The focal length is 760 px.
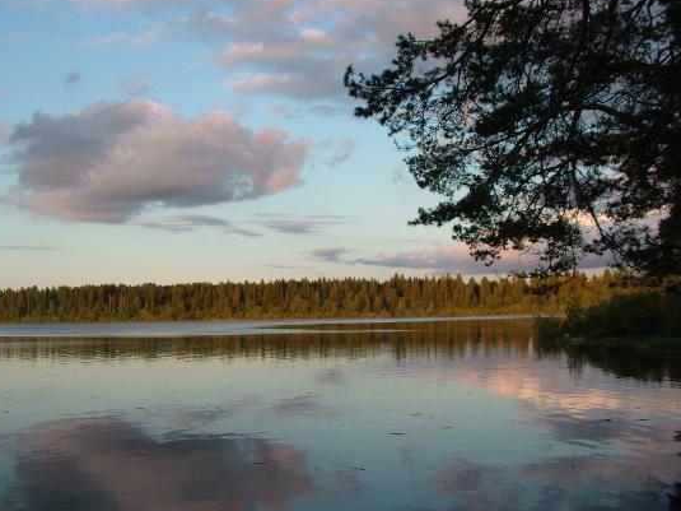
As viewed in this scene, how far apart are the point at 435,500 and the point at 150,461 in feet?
22.0

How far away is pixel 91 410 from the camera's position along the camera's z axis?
24.3m

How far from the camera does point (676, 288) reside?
2291 cm

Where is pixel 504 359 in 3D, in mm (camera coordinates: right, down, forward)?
(8958, 5694, 41728)

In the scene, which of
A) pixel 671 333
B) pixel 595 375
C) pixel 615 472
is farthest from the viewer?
pixel 671 333

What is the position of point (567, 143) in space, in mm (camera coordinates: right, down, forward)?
(4767, -2358, 16061)

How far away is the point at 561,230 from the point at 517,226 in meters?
1.00

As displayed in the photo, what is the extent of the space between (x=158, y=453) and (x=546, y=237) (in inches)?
397

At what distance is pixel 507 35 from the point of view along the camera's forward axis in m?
15.7

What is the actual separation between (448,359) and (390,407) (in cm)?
1874

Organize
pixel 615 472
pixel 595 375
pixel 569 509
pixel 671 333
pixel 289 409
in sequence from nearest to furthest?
pixel 569 509, pixel 615 472, pixel 289 409, pixel 595 375, pixel 671 333

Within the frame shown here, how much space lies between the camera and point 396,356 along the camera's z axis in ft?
149

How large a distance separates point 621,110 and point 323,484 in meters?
10.00

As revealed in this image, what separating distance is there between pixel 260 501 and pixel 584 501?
5.46 m

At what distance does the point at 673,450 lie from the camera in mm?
16463

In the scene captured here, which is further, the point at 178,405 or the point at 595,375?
the point at 595,375

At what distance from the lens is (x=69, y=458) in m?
16.9

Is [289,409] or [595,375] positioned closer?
[289,409]

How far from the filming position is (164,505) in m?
13.0

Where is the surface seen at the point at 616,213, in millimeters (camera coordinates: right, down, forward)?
(6458, -983, 17881)

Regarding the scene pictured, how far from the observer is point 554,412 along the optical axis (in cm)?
2241

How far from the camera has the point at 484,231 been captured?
57.8 ft

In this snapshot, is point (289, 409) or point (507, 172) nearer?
point (507, 172)
